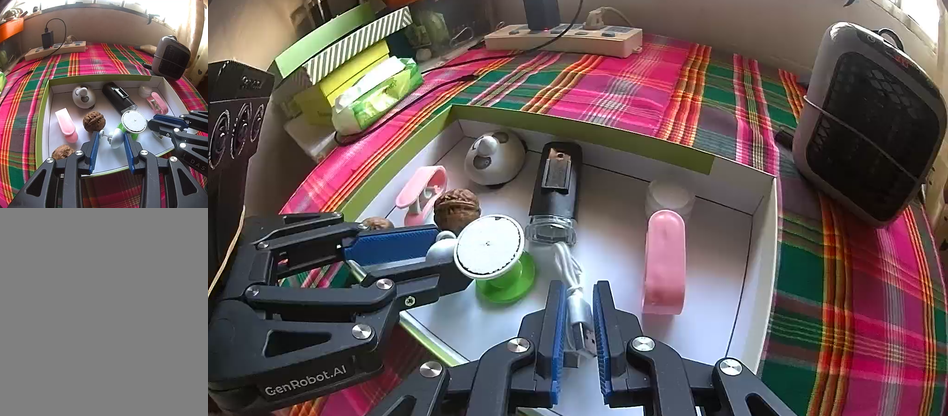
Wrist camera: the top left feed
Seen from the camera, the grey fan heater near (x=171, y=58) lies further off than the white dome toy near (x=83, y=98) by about six centimetres.
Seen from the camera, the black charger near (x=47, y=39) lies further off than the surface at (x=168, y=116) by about fourteen centimetres.
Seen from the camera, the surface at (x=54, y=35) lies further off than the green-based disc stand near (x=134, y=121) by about twenty-four centimetres.
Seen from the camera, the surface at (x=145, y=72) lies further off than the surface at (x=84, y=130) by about fourteen centimetres.
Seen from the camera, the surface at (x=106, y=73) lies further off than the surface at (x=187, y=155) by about eighteen centimetres.
